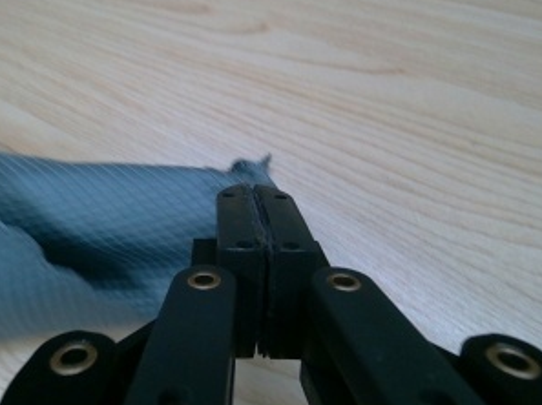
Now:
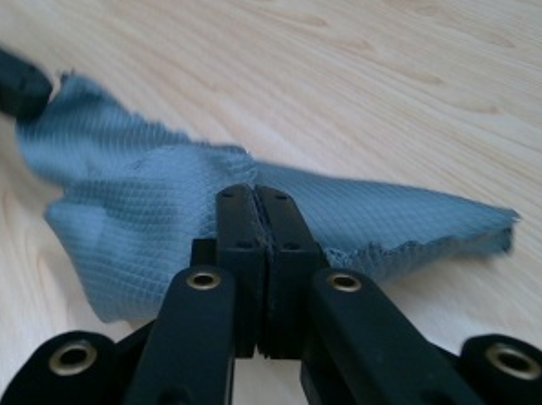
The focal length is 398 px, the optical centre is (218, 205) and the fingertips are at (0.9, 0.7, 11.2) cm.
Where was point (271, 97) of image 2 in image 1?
[18, 69]
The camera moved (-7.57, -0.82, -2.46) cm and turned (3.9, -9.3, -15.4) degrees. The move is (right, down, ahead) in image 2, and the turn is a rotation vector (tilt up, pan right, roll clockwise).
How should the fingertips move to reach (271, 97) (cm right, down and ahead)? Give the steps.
Same point in image 1: (18, 69)
Lens distortion: small
Without the rotation = (18, 69) rotated by (-3.9, 9.3, 15.4) degrees = (132, 69)
Parallax in x = 132 - 271 = -139 px
Pixels from centre = 132 - 218 = -86 px
Depth = (focal length * move right - pixels from centre * move ahead) / parallax = (398 * (-7.57) - (-86) * (-2.46)) / (-139) = (-3012.86 - 211.56) / (-139) = -3224.42 / (-139) = 23.2 cm
Right of the camera = (x - centre x) * depth / focal length = (271 - 218) * 23.2 / 398 = 3.1 cm
Down from the camera = (y - centre y) * depth / focal length = (97 - 205) * 23.2 / 398 = -6.3 cm
From the fingertips = (right, down, depth) - fingertips = (3.1, -6.3, 23.2) - (0.9, 0.7, 11.2) = (2.2, -7.0, 12.0) cm
Between the fingers? no
